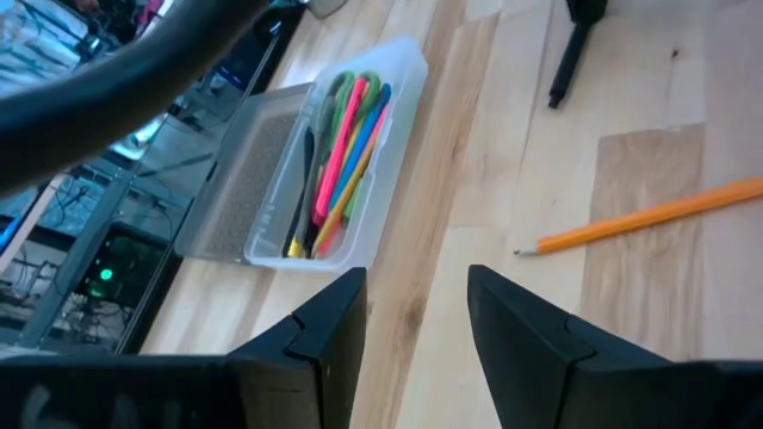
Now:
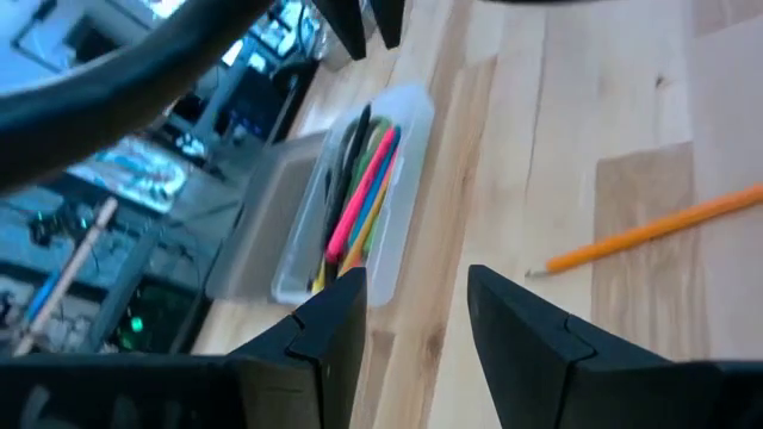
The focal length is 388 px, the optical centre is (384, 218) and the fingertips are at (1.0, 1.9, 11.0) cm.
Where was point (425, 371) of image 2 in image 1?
[402, 346]
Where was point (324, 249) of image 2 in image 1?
[303, 211]
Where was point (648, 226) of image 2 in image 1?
[649, 211]
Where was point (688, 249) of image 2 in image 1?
[689, 239]
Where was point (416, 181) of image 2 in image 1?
[403, 146]
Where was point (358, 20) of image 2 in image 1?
out of view
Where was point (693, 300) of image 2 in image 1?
[689, 292]
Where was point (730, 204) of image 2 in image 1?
[737, 195]
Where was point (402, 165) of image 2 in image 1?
[390, 126]
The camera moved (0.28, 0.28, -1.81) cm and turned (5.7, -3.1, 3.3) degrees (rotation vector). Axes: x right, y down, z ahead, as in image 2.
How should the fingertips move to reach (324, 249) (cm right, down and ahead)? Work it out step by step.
Match in image 1: (303, 211)
Lens distortion: small
With the camera's turn undone = (303, 211) rotated by (-5.7, 3.1, -3.3) degrees = (325, 254)
Shift in y = 254 − 249 = 5 px, too small to triangulate
Estimated depth ≈ 36.5 cm
Right of the camera = (x − centre x) × depth / focal length = (324 − 384) × 36.5 / 388 = -5.6 cm
Down from the camera = (y − centre y) × depth / focal length = (249 − 218) × 36.5 / 388 = 2.9 cm
From the fingertips = (right, down, depth) − fingertips = (-5.6, 2.9, 36.5) − (1.0, 1.9, 11.0) = (-6.6, 1.0, 25.5) cm
Would closing now pinch that exact spot? no
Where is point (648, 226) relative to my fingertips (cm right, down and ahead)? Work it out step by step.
Match in image 1: (649, 211)
Lens distortion: small
With the camera's turn undone = (649, 211) rotated by (-5.7, 3.1, -3.3) degrees = (682, 234)
Shift in x = 682 − 648 = 34 px
Pixels from centre = 682 − 384 = 298 px
Depth = (focal length × move right − pixels from centre × move ahead) / shift = (388 × 0.28 − 298 × (-1.81)) / 34 = (108.64 − (-539.38)) / 34 = 648.02 / 34 = 19.1 cm
Right of the camera ≈ 13.2 cm
Down from the camera ≈ 0.4 cm
From the fingertips = (right, down, depth) − fingertips = (13.2, 0.4, 19.1) − (1.0, 1.9, 11.0) = (12.2, -1.5, 8.1) cm
Would closing now pinch that exact spot? no
